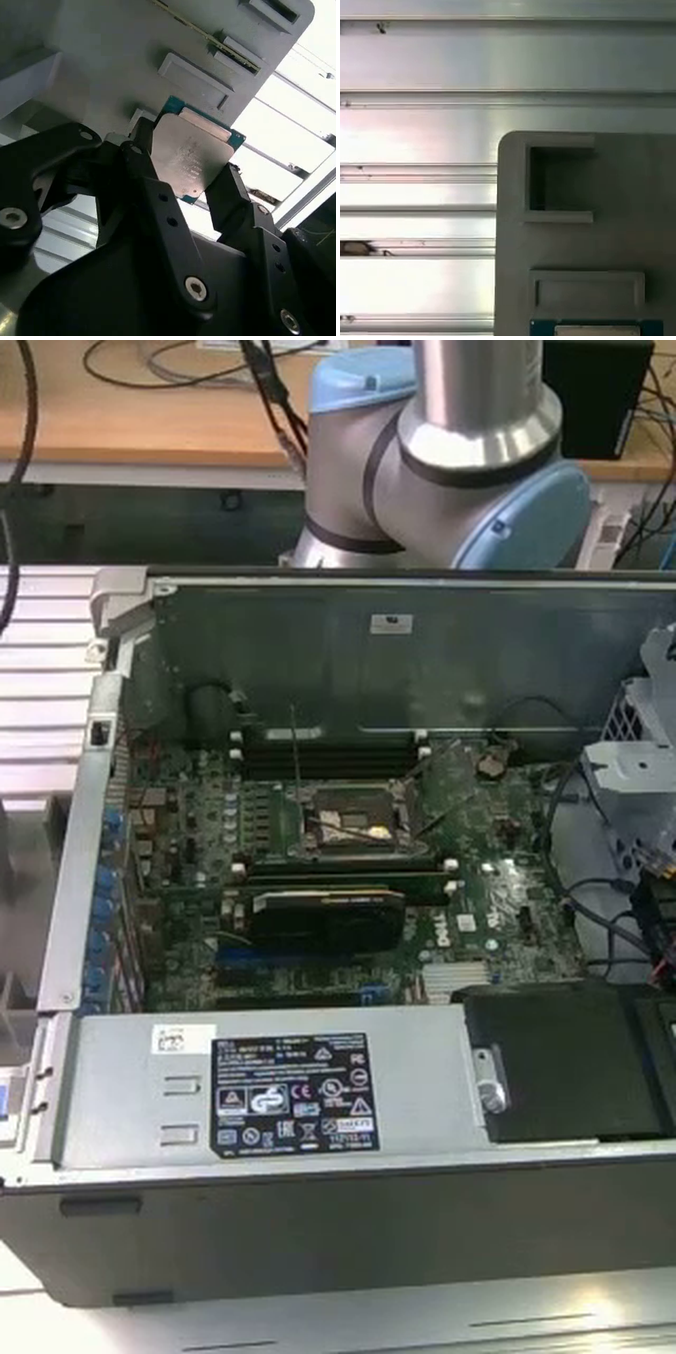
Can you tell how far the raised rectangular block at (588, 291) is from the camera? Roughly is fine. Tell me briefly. Looks like 22 cm.
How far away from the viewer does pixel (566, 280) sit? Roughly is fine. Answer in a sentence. It's 22 cm away.
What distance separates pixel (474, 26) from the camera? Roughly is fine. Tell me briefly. About 26 cm from the camera.
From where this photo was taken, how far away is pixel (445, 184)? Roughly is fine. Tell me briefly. Approximately 25 cm.
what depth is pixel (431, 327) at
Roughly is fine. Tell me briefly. Maybe 24 cm.
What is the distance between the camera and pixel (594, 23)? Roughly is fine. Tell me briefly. Estimated at 25 cm.
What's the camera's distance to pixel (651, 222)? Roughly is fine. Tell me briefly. Approximately 23 cm.
